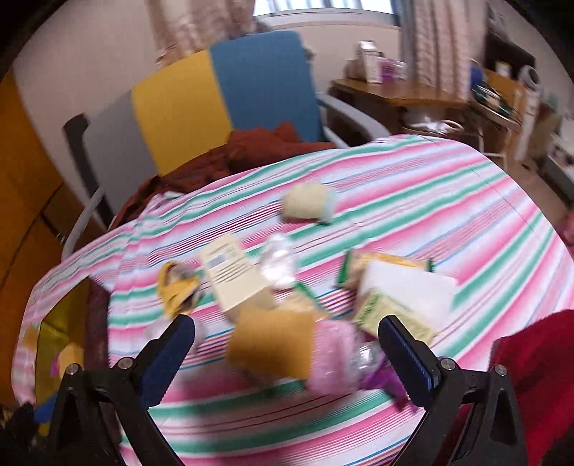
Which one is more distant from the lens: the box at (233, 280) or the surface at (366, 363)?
the box at (233, 280)

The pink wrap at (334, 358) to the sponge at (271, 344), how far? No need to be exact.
57 mm

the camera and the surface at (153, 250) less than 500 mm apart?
yep

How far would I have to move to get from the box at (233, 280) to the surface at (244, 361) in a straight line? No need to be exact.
87 mm

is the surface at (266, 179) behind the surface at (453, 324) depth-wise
yep

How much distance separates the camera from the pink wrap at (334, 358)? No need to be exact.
175 mm

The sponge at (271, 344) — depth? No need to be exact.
176 mm

